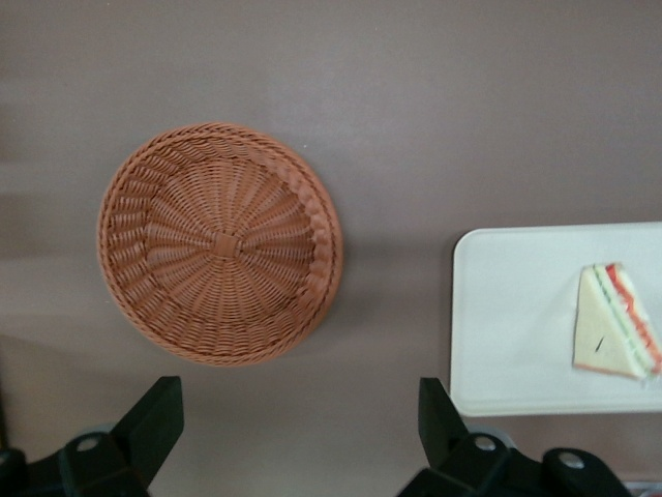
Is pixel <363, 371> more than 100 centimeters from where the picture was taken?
Nope.
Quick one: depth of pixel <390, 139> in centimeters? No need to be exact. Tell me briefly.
Roughly 50 centimeters from the viewpoint.
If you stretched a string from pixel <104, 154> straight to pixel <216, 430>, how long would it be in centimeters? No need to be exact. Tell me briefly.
approx 41 centimeters
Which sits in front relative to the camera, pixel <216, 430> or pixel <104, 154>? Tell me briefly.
Pixel <104, 154>.
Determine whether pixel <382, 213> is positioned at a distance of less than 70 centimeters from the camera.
Yep.
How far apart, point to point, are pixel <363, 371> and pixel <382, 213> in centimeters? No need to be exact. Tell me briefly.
It's about 22 centimeters.
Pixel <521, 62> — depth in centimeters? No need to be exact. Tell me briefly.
About 48 centimeters.
